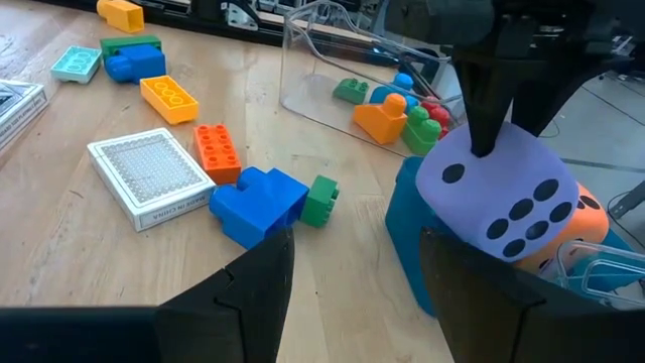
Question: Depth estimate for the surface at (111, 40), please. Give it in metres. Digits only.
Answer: 0.376

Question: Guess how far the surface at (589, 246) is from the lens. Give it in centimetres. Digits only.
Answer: 21.6

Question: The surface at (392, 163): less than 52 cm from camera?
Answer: Yes

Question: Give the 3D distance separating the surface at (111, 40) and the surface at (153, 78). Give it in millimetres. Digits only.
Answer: 82

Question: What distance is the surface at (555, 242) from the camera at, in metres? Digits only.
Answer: 0.252

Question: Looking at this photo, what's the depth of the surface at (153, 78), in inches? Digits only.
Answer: 14.0

